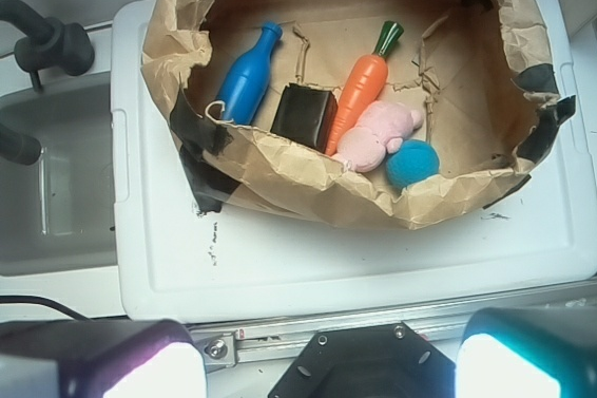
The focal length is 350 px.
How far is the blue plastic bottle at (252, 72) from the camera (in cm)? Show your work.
Actual size: about 3.1 cm
Opposite edges: (233, 64), (268, 80)
Size in the image = sqrt((268 - 233)^2 + (80 - 64)^2) = 38 px
Distance = focal length * actual size / size in the image = 350 * 3.1 / 38 = 28.6 cm
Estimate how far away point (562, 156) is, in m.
0.289
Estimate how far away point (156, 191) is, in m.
0.295
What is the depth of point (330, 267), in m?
0.286
